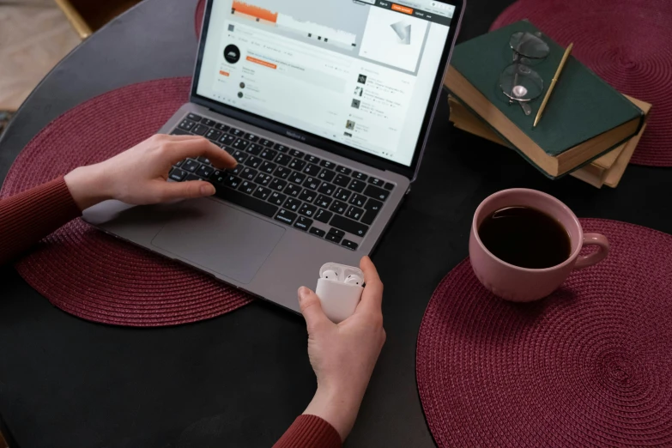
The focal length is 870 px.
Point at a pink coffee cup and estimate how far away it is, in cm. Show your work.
Position in the image: (530, 277)
Opposite edges: (470, 258), (606, 238)
Size in the image = √((606 - 470)² + (258 - 238)²) = 137 px
Real size ≈ 13.6 cm
Distance = focal length × real size / size in the image = 870 × 13.6 / 137 = 86.4 cm
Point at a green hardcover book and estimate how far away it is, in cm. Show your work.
Position in the image: (566, 110)
Opposite edges: (451, 60), (622, 142)
Size in the image = √((622 - 451)² + (142 - 60)²) = 190 px
Real size ≈ 21.6 cm
Distance = focal length × real size / size in the image = 870 × 21.6 / 190 = 98.9 cm
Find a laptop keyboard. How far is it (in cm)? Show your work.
Position in the image: (286, 184)
Opposite edges: (171, 132), (375, 216)
Size in the image = √((375 - 171)² + (216 - 132)²) = 221 px
Real size ≈ 25.1 cm
Distance = focal length × real size / size in the image = 870 × 25.1 / 221 = 98.8 cm
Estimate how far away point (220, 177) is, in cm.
100.4
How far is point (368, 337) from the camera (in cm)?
84.8
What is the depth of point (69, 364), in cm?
87.6
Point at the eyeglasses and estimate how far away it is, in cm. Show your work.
Position in the image: (523, 71)
Opposite edges: (523, 111), (529, 33)
Size in the image = √((529 - 523)² + (111 - 33)²) = 78 px
Real size ≈ 9.2 cm
Distance = focal length × real size / size in the image = 870 × 9.2 / 78 = 102.6 cm
